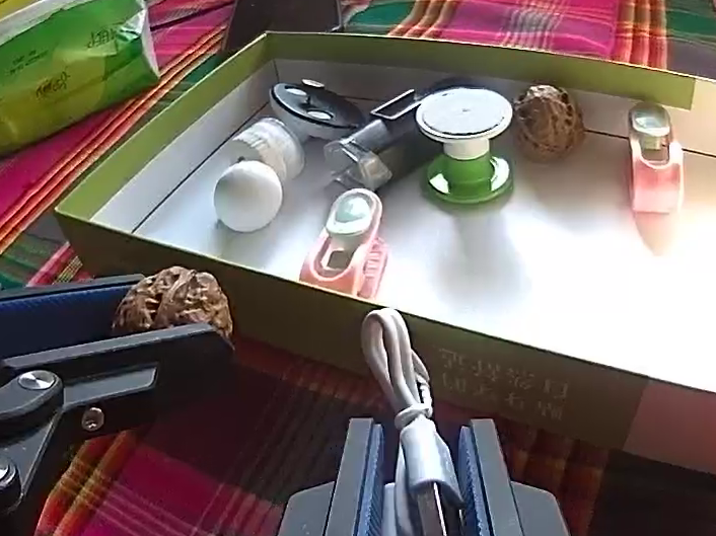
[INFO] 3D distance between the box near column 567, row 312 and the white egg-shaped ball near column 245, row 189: 120 millimeters
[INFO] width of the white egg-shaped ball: 26 millimeters
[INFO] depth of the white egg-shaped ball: 219 millimeters
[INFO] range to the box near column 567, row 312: 190 millimeters
